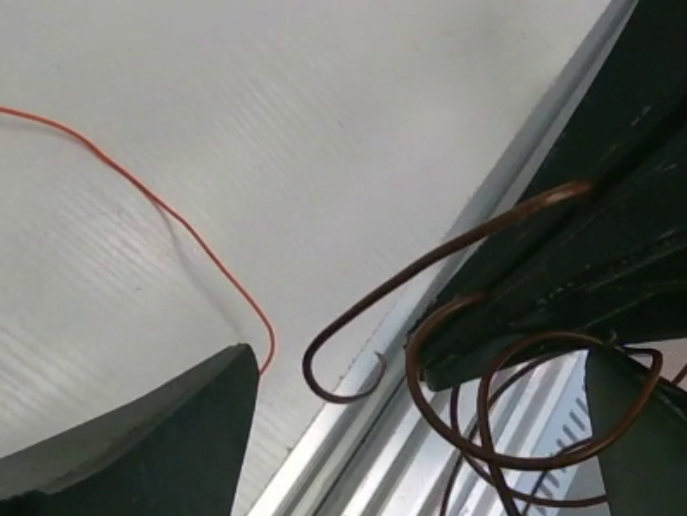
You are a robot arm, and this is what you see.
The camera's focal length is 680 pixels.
- How far away from the viewer does point (504,230) sit, in metres?
- about 0.127 m
- How far into the scene is point (334,204), counting from the camera, in metres?
- about 0.366 m
- Tell me the distance between point (389,377) and point (334,204). In metres, please.
- about 0.097 m
- depth of point (641,180)
In metres, please.
- about 0.107 m
- Are the camera and point (520,169) separated by more than 0.2 m? Answer yes or no.
- yes
